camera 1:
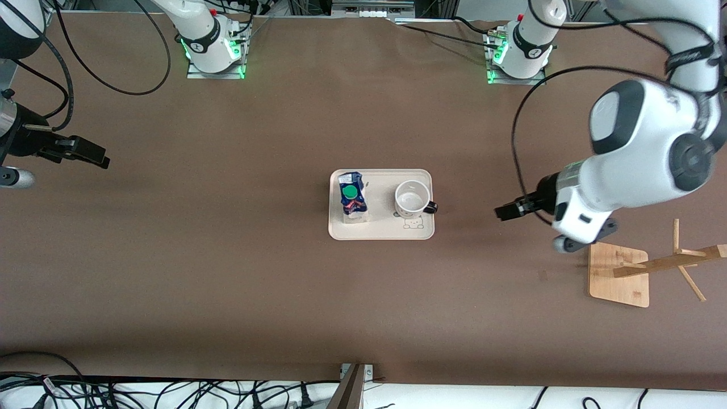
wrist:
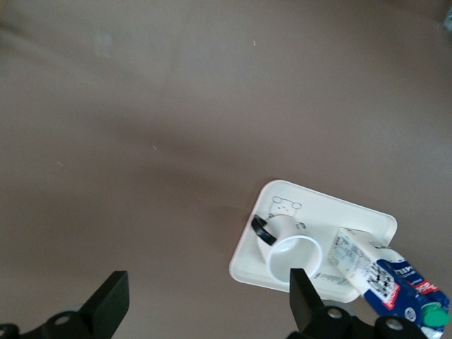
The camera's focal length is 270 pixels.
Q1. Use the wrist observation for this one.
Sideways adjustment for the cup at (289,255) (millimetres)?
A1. right: 132

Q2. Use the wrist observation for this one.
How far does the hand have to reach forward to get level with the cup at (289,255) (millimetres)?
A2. 366

